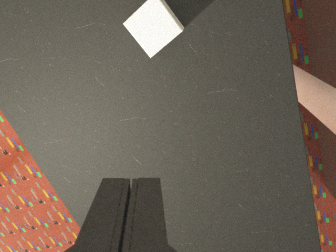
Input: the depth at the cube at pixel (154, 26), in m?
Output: about 0.323 meters
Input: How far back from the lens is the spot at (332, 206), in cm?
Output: about 152.5 centimeters
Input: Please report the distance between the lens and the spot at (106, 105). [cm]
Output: about 44.3 centimeters
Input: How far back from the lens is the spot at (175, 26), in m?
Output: about 0.321 meters
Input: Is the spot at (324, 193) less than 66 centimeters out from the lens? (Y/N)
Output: N
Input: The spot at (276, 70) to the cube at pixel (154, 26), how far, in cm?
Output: about 20.5 centimeters
